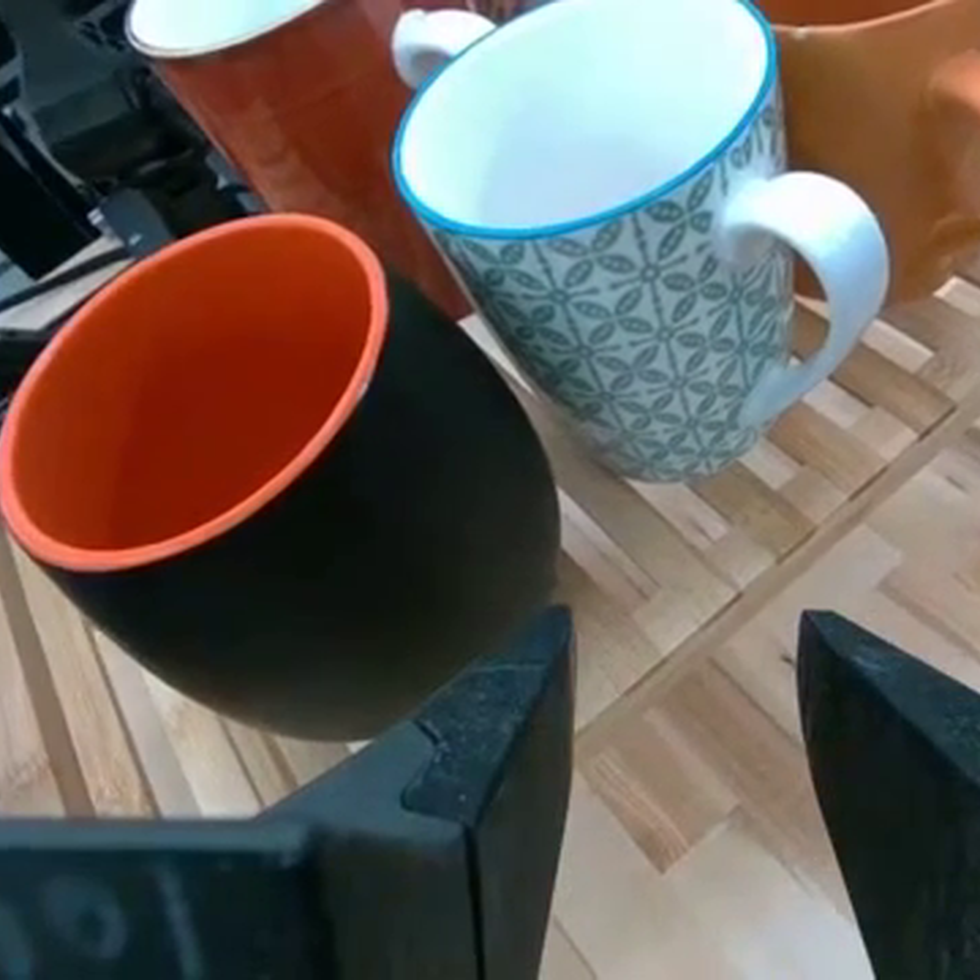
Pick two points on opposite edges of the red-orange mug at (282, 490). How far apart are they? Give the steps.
Physical size ≈ 9.0 cm
Edges: (123, 650), (450, 322)
Size in pixels = √((450 − 123)² + (650 − 322)²) = 463 px
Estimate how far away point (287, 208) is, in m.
0.282
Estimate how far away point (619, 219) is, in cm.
16.7
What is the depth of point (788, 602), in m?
0.417
